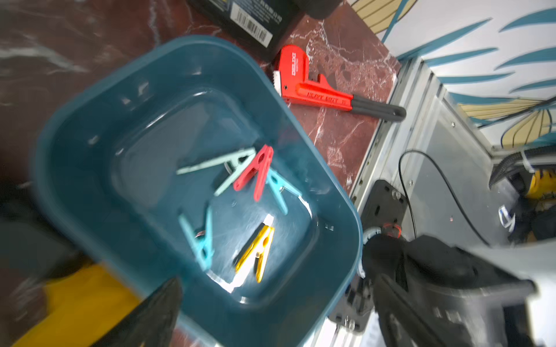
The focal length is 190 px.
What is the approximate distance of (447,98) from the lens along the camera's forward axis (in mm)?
364

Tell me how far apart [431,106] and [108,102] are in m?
0.45

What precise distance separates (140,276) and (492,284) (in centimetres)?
26.1

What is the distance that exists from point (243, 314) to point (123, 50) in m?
0.27

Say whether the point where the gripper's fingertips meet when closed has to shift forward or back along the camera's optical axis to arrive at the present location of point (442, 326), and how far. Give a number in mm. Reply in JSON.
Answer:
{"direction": "back", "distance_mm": 31}

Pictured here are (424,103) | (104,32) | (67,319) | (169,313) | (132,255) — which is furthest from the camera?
(424,103)

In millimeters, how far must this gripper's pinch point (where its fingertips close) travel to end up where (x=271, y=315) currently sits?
141

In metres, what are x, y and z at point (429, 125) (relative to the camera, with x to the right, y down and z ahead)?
(0.267, -0.079, 0.342)

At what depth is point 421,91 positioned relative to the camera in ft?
1.10

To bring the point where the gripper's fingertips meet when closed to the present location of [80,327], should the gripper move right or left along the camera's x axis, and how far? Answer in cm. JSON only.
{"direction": "left", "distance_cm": 11.5}

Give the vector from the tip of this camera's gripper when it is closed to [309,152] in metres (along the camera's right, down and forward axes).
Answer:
(0.030, -0.068, 0.089)

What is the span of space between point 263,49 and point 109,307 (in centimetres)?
24.0

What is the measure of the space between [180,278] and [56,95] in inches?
7.03

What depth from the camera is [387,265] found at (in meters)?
0.22

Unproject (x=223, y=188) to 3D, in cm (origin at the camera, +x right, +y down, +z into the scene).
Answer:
(-5.5, 1.5, 20.0)

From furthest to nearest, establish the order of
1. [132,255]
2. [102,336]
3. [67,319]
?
[132,255]
[67,319]
[102,336]

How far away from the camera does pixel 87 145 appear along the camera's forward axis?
0.452 ft

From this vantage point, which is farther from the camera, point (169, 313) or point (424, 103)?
point (424, 103)

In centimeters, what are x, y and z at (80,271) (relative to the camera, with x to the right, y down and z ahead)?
(-15.0, 7.0, 14.8)

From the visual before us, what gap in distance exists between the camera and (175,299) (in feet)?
0.29

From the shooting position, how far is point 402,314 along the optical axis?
0.07m

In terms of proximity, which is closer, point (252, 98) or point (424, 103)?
point (252, 98)

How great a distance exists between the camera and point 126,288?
14.2 centimetres

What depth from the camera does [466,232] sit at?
0.37m

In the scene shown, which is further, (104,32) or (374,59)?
(374,59)

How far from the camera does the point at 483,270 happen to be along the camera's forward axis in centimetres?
16.2

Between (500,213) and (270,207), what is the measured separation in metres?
0.53
